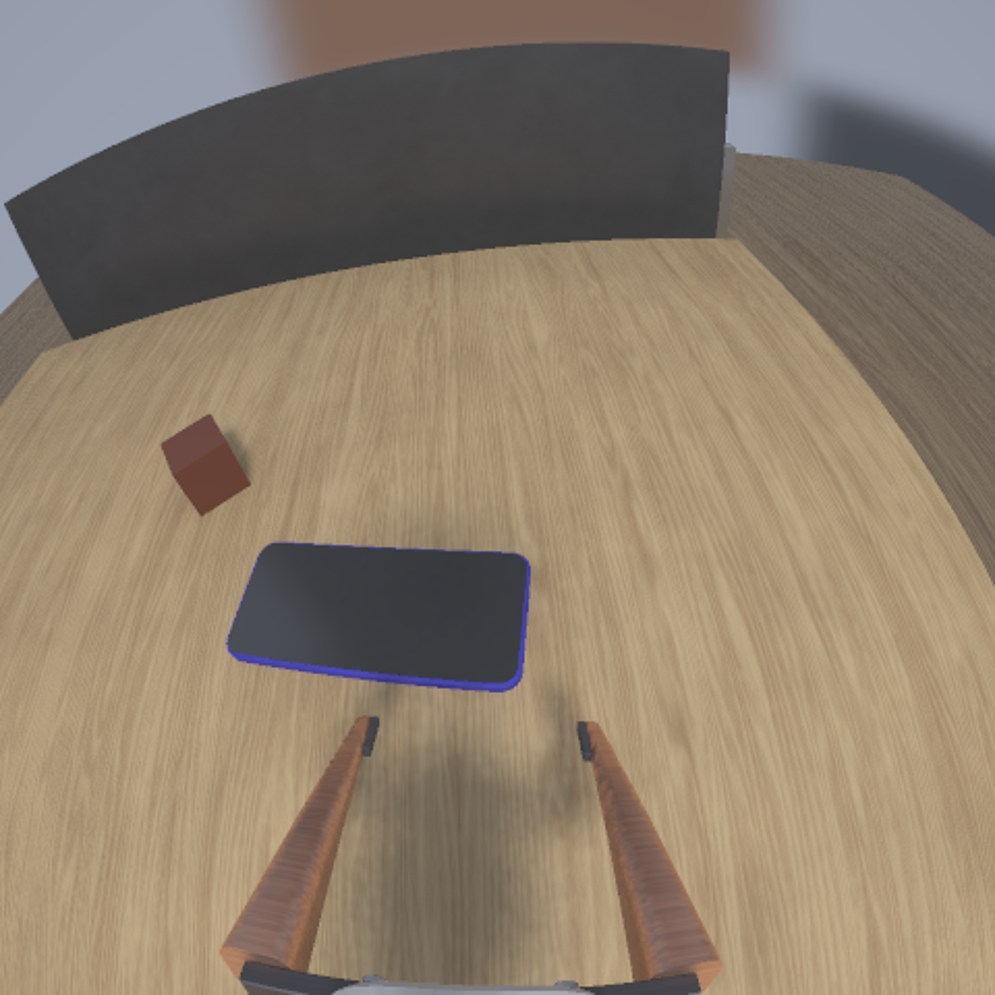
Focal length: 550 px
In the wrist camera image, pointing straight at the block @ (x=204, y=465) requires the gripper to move up.
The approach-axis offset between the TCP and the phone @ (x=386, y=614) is 9.3 centimetres.
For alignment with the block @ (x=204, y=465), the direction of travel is left.
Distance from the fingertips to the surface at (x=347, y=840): 9.5 centimetres.
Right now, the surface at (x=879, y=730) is 19.9 centimetres from the gripper tips.
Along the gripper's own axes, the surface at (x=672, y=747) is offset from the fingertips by 8.6 centimetres to the right, 4.2 centimetres down and 3.1 centimetres forward.
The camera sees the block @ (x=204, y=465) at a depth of 31.9 centimetres.
